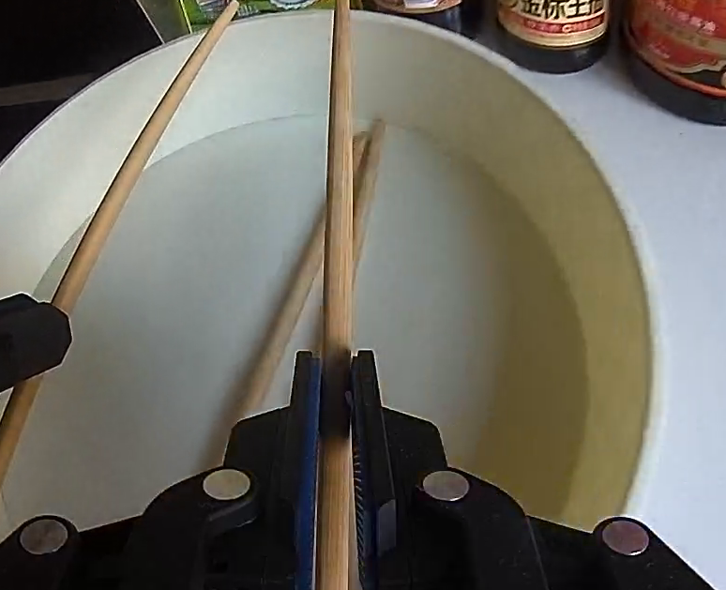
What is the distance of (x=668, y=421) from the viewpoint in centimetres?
20.0

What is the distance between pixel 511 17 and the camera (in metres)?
0.26

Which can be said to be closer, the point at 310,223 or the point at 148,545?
the point at 148,545

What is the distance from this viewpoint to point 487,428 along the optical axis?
19.3 centimetres

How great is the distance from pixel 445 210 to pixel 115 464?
6.73 inches

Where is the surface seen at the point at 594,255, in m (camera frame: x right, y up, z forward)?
(0.076, 0.012, 0.180)

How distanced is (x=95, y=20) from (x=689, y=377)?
1.270 feet

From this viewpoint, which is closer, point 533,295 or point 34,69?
point 533,295

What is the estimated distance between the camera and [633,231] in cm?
14.9

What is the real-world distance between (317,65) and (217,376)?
0.467ft

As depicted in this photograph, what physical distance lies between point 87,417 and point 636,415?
211 millimetres

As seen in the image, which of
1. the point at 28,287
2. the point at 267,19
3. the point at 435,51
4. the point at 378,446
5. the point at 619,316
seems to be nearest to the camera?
the point at 378,446

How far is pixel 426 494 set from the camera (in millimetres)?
78

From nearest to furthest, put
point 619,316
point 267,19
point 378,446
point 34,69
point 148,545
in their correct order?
1. point 148,545
2. point 378,446
3. point 619,316
4. point 267,19
5. point 34,69

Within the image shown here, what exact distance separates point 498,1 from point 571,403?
20.3 cm

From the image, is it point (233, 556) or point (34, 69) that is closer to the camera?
point (233, 556)

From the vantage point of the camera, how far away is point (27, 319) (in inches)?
5.35

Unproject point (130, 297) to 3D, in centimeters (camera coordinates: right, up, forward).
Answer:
(-10.6, -0.3, 24.9)

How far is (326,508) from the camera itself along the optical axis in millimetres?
117

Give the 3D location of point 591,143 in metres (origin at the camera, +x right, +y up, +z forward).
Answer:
(0.071, 0.045, 0.165)

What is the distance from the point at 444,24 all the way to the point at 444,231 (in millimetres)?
133

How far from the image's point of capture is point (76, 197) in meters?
0.27

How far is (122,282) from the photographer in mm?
254
